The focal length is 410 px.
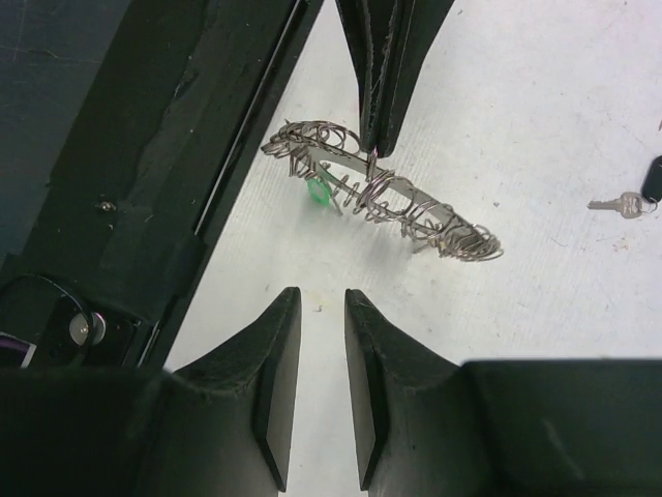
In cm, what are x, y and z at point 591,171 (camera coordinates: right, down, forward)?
(25.0, -7.2, 38.4)

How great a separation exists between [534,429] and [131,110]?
1.330 ft

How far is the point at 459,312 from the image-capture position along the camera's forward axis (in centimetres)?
37.1

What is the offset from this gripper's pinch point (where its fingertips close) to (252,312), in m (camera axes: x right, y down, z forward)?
(-0.064, 0.039, 0.211)

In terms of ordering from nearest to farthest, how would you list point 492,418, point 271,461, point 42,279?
point 492,418 < point 271,461 < point 42,279

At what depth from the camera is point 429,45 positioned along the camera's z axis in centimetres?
13.1

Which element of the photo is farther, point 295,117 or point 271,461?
point 295,117

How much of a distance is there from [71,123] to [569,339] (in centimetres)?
49.3

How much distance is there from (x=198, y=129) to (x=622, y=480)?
38.3cm

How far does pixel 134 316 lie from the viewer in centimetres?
35.4

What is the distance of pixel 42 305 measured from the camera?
34.6cm

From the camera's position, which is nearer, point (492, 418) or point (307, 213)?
point (492, 418)

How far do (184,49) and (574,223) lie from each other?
39.5cm

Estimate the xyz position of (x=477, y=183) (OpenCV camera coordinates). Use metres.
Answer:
(0.138, -0.059, 0.377)

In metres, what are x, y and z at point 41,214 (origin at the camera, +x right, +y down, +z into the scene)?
(-0.251, -0.028, 0.353)

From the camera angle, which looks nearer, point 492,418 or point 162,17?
point 492,418

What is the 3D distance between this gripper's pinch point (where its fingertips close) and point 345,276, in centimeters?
21.8

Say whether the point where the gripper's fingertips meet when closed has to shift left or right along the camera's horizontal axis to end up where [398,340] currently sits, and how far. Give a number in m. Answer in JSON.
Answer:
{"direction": "right", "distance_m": 0.019}

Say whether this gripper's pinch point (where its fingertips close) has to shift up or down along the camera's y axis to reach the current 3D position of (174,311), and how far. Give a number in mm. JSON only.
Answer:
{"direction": "down", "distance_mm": 38}

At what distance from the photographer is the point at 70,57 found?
0.360 meters

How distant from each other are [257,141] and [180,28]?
4.89 inches

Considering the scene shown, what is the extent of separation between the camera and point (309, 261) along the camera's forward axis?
14.36 inches

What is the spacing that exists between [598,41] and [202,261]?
0.430 metres

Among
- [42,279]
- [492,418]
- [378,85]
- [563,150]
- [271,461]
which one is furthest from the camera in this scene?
[563,150]

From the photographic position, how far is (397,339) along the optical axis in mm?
95

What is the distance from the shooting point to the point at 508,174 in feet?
1.243

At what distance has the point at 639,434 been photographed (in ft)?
0.100
